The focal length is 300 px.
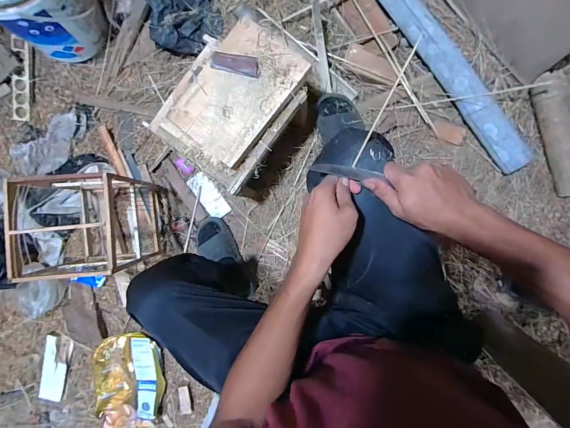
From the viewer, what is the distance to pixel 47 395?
1.014 m

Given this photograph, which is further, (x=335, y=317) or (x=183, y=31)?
(x=183, y=31)

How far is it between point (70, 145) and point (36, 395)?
2.701 ft

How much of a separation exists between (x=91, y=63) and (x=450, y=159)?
3.885 feet

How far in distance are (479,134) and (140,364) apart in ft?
4.026

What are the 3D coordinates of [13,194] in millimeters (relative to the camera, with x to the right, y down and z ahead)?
(-577, -42, 641)

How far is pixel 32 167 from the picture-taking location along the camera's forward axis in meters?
0.959

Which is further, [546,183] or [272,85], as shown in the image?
[546,183]

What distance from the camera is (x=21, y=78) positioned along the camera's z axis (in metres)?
0.992

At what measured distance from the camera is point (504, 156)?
2.717 ft

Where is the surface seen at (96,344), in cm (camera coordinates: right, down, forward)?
(-61.2, 42.0, 99.4)

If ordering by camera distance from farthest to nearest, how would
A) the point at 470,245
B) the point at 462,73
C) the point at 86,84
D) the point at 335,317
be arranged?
1. the point at 86,84
2. the point at 462,73
3. the point at 335,317
4. the point at 470,245

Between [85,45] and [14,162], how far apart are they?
0.435m

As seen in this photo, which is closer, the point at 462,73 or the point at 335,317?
the point at 335,317

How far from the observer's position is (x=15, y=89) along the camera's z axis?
999mm

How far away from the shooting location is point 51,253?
94.6cm

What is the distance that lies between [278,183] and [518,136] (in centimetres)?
66.8

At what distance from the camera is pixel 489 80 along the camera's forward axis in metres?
0.850

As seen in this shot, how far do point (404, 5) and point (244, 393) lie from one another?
977 millimetres

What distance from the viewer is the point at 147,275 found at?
0.525 metres

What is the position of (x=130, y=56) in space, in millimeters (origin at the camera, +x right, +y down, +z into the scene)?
(-506, -519, 979)

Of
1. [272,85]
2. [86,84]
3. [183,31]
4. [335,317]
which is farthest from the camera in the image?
[86,84]

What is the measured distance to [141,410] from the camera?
970 millimetres
